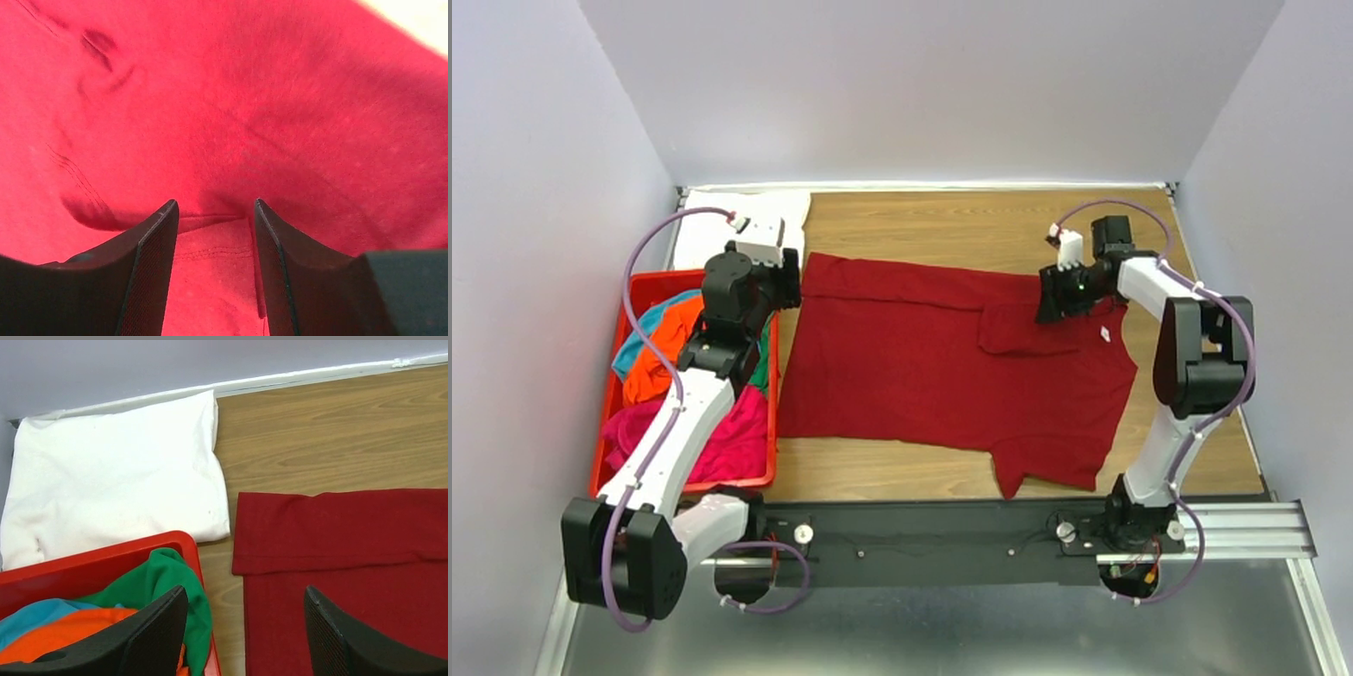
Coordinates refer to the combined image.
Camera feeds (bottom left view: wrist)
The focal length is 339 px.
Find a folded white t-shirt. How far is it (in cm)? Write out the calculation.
Position in the image: (117, 478)
Edges: (7, 495), (219, 464)
Apparent size = sqrt((219 - 7)^2 + (495 - 464)^2) = 214 px
Physical size: about 26.1 cm
Distance = focal length * physical size / apparent size = 339 * 26.1 / 214 = 41.3 cm
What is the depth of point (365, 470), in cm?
43.8
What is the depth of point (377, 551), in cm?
38.5
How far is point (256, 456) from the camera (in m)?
0.46
